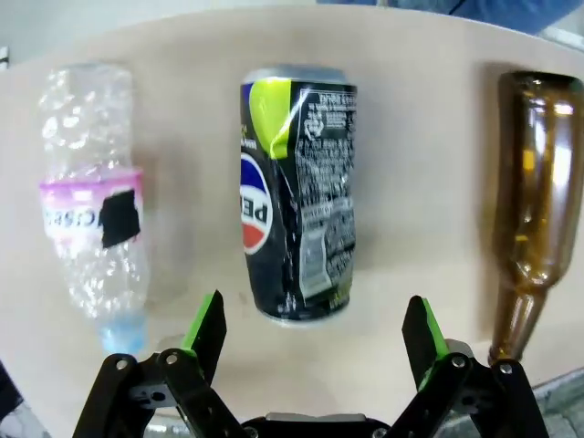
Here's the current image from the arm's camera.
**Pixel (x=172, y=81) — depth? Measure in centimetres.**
16.4 cm

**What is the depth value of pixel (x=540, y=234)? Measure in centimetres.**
13.7 cm

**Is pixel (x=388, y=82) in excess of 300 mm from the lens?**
No

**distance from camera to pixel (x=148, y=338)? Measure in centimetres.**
22.4 cm

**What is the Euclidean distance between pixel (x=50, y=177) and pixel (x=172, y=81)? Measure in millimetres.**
84 mm

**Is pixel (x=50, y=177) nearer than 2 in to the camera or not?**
No

